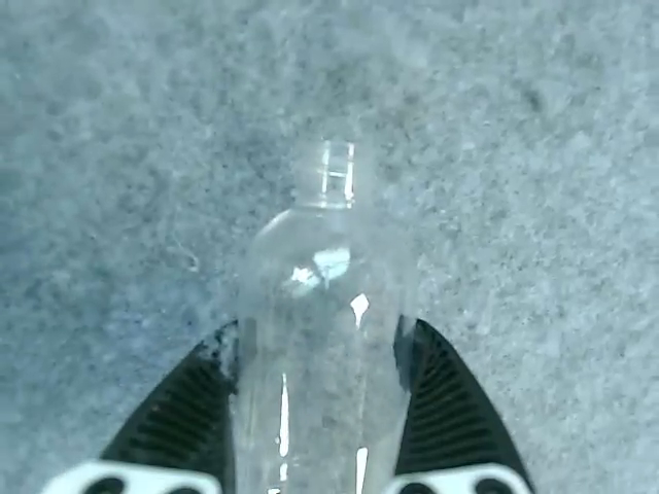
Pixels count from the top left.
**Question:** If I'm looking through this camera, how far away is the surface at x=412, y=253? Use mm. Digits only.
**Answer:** 154

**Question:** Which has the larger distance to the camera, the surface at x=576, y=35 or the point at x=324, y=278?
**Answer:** surface at x=576, y=35

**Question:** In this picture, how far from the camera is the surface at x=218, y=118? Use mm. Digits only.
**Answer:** 140

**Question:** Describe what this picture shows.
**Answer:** A transparent bottle-shaped object sits between two black gripper fingers above a mottled surface.

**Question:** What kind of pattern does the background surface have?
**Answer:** Mottled and speckled

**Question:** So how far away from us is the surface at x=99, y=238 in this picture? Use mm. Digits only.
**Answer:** 138

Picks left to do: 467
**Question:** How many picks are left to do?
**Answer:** There are 467 picks left to do.

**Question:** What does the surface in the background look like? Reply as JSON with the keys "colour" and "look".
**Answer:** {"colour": "bluish grey", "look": "speckled"}

